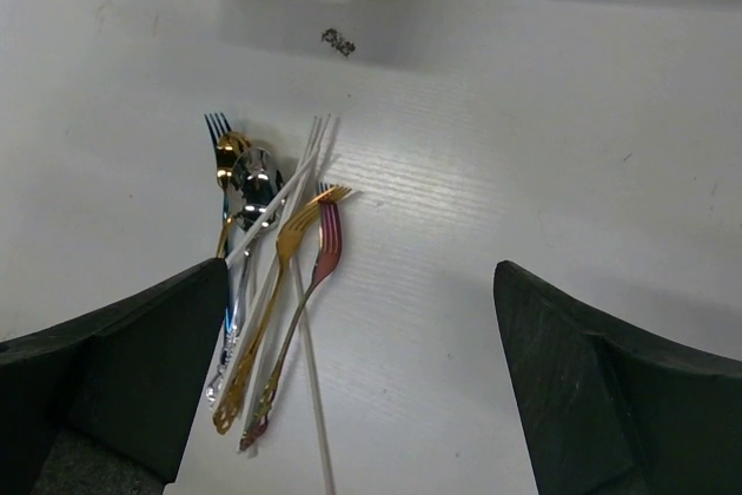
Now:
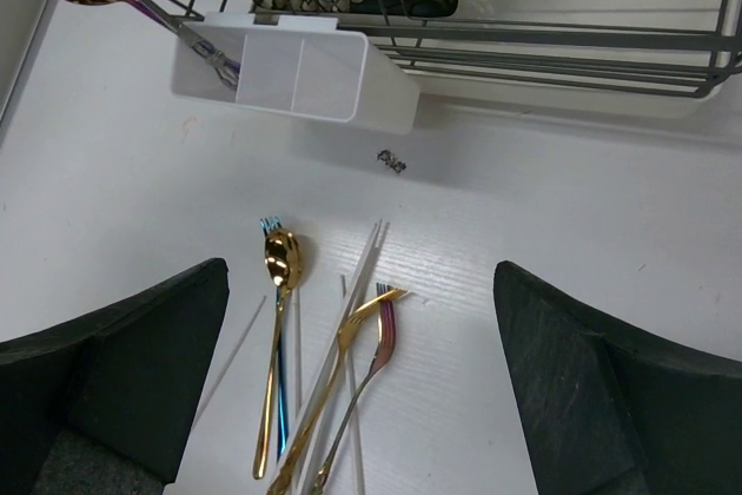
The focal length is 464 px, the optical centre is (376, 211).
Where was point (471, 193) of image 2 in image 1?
[431, 76]
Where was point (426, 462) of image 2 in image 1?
[381, 378]
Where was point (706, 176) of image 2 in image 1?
[713, 41]
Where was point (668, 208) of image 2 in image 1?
[664, 83]
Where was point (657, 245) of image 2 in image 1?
[648, 130]
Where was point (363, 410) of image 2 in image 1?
[310, 325]
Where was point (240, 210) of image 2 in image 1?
[170, 109]
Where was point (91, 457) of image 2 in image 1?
on the gripper
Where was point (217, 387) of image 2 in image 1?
hidden
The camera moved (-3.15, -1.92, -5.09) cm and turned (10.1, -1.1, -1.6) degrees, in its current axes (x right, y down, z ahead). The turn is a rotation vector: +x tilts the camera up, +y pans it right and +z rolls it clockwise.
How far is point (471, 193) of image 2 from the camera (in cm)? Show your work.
In image 1: (431, 76)
Lens distortion: small
Without the rotation = (431, 76) rotated by (-10.1, 1.1, 1.6) degrees = (441, 163)
Shift in x = 441 - 471 = -30 px
Pixels from centre = 441 - 376 = 65 px
Depth = (focal length * move right - pixels from centre * move ahead) / shift = (464 * (-3.15) - 65 * (-5.09)) / (-30) = (-1461.6 - (-330.85)) / (-30) = -1130.75 / (-30) = 37.7 cm
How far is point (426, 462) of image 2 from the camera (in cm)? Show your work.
In image 1: (381, 378)
Lens distortion: small
Without the rotation = (381, 378) rotated by (-10.1, 1.1, 1.6) degrees = (384, 478)
Shift in x = 384 - 426 = -42 px
Pixels from centre = 384 - 376 = 8 px
Depth = (focal length * move right - pixels from centre * move ahead) / shift = (464 * (-3.15) - 8 * (-5.09)) / (-42) = (-1461.6 - (-40.72)) / (-42) = -1420.88 / (-42) = 33.8 cm
